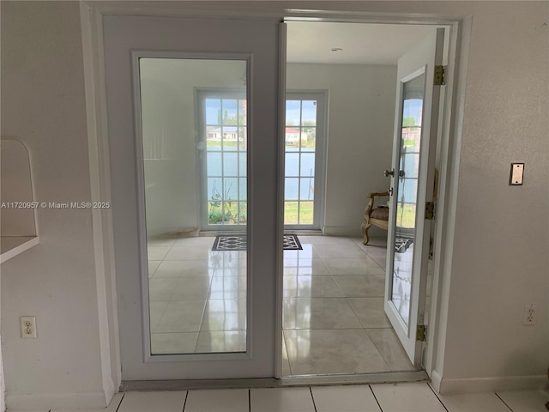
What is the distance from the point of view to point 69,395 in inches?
74.7

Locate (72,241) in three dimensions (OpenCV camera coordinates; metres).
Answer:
(-0.96, 0.17, 1.78)

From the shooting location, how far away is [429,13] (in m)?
1.73

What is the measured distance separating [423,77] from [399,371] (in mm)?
1717

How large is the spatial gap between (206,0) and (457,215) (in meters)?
1.57

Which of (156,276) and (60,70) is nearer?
(60,70)

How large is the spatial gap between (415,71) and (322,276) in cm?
214

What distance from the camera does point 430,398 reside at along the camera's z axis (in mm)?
2002

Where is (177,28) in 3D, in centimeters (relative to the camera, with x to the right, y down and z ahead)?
(-45, -82, 175)

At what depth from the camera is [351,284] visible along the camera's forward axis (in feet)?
11.7

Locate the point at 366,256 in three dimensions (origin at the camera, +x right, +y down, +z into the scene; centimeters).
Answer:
(109, 59, 443)

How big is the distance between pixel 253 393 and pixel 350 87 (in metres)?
4.14

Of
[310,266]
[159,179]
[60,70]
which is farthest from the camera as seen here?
[310,266]

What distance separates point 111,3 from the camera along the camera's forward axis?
1.65 meters

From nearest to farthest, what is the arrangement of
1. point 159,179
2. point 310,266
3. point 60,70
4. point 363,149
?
1. point 60,70
2. point 159,179
3. point 310,266
4. point 363,149

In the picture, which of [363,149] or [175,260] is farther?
[363,149]

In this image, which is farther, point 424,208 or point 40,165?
point 424,208

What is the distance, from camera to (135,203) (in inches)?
74.4

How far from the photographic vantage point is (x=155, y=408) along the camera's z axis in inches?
75.0

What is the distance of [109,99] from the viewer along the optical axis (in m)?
1.79

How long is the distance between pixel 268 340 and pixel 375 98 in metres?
3.97

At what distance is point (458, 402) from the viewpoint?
1.98 m

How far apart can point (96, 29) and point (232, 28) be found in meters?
0.62
